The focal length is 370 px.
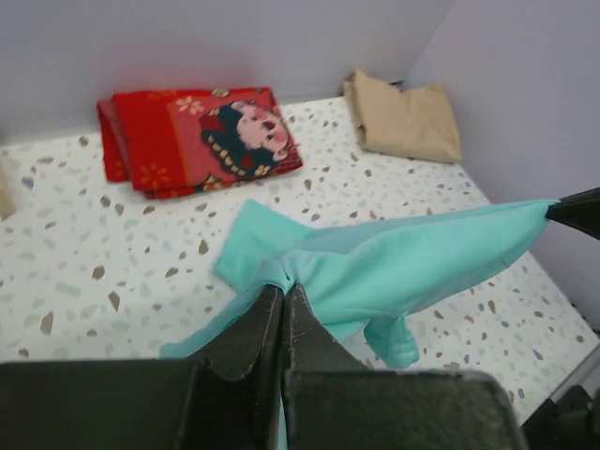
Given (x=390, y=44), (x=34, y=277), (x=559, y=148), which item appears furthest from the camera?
(x=390, y=44)

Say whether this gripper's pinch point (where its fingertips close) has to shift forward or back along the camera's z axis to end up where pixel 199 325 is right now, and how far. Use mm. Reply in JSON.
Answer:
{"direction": "forward", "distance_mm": 332}

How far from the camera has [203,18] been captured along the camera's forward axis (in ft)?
1.816

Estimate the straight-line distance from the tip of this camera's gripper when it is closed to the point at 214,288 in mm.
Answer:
388

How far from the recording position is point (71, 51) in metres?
0.499

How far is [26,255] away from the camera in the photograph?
0.457 meters

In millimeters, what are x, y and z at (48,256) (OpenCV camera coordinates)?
(-332, 36, 465)

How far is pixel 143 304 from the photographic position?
0.472 meters

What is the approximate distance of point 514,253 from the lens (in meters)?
0.304

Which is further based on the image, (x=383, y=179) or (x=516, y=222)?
(x=383, y=179)

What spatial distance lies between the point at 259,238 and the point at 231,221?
0.052 m

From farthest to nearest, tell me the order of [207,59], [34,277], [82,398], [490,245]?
[207,59]
[34,277]
[490,245]
[82,398]

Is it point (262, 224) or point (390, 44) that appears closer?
point (262, 224)

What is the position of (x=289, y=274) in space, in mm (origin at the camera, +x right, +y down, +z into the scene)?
(-7, 19, 147)

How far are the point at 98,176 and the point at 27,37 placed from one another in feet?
0.625

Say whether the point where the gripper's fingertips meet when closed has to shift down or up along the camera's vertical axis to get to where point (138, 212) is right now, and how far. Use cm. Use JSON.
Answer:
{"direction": "up", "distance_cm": 4.8}

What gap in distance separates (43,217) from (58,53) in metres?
0.225

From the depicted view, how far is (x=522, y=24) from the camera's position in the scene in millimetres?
707

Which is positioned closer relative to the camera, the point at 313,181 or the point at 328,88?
the point at 313,181

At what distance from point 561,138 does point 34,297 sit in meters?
0.905

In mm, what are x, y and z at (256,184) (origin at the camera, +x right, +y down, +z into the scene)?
(-85, -75, 630)

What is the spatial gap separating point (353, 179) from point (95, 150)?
44.6cm

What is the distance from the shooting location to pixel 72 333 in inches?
16.92

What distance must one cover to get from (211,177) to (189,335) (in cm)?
23.7

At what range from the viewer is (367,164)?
2.441ft

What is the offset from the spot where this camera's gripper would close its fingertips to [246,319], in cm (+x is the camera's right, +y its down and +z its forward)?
(-0.8, 0.0, -4.9)

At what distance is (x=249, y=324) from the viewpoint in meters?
0.095
